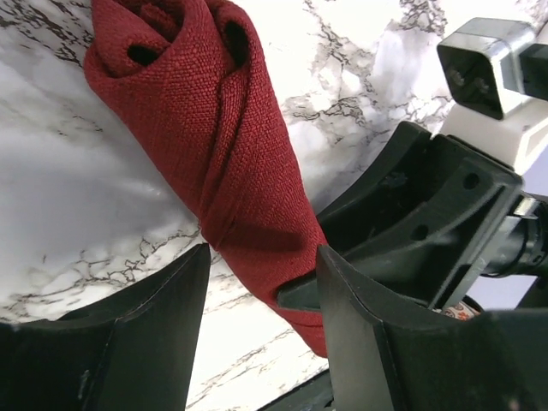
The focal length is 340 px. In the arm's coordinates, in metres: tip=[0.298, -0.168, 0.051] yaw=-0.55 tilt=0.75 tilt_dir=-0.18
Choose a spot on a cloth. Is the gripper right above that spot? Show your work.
Cloth: pixel (175, 66)
Going straight down, the gripper lands at: (249, 241)
Gap right in the image ≈ -0.021 m
Gap up in the image ≈ 0.080 m
Image right, in the arm's axes = (cos(yaw), sin(yaw)) = (cos(-0.55), sin(-0.55)) = (0.853, -0.523)
Image up, in the arm's axes = (-sin(yaw), cos(yaw)) = (0.523, 0.853)
Move = gap right * image right + gap up * image up = -0.021 * (0.853, -0.523) + 0.080 * (0.523, 0.853) = (0.024, 0.079) m
New position = tip + move = (0.298, -0.168) + (0.024, 0.079) = (0.322, -0.089) m
Length of the move = sqrt(0.024^2 + 0.079^2) = 0.083 m
Lined up (within 0.02 m)? 0.083 >= 0.02, so no
